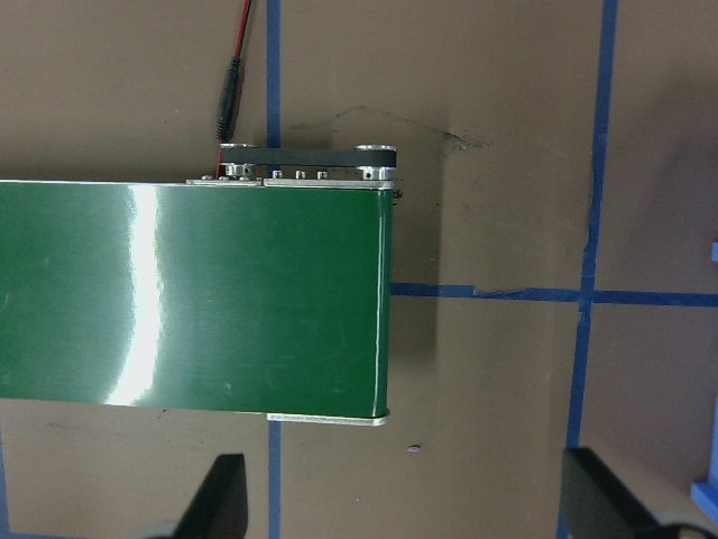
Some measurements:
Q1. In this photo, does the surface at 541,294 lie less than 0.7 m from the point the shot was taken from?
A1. yep

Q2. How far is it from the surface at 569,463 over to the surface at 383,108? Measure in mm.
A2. That's roughly 293 mm.

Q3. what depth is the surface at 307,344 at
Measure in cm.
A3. Looks like 33.8 cm.

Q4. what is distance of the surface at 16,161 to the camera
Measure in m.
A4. I'd say 0.398 m.

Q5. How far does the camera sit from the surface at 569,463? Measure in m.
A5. Depth: 0.140 m.

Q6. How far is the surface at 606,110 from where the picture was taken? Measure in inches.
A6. Somewhere near 14.5 in.

